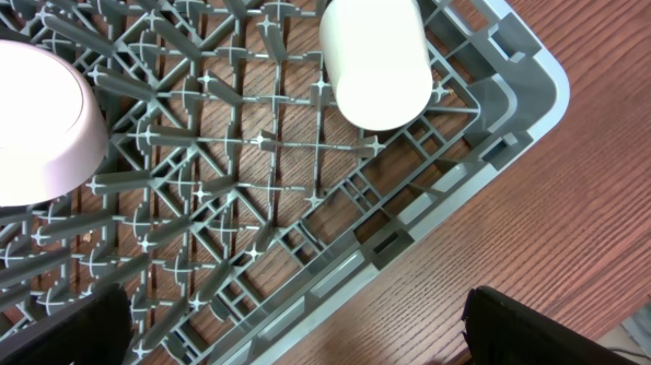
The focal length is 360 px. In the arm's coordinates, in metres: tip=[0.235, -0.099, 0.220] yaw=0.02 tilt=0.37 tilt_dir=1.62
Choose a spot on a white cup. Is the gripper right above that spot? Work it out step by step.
White cup: pixel (30, 138)
Spot straight below the gripper: (302, 198)
Offset right in the picture ≈ -0.177 m
Offset up in the picture ≈ 0.050 m
Picture right, in the arm's axes = (cos(yaw), sin(yaw)) = (cos(0.02), sin(0.02)) = (1.000, 0.020)
Picture up, in the arm's axes = (-sin(yaw), cos(yaw)) = (-0.020, 1.000)
Move = offset right × picture right + offset up × picture up = -0.177 × (1.000, 0.020) + 0.050 × (-0.020, 1.000) = (-0.178, 0.046) m
New position = tip + move = (0.235, -0.099) + (-0.178, 0.046) = (0.057, -0.053) m
Length of the move = √((-0.178)² + 0.046²) = 0.184 m
Lined up (within 0.02 m)? 0.184 ≥ 0.02, so no
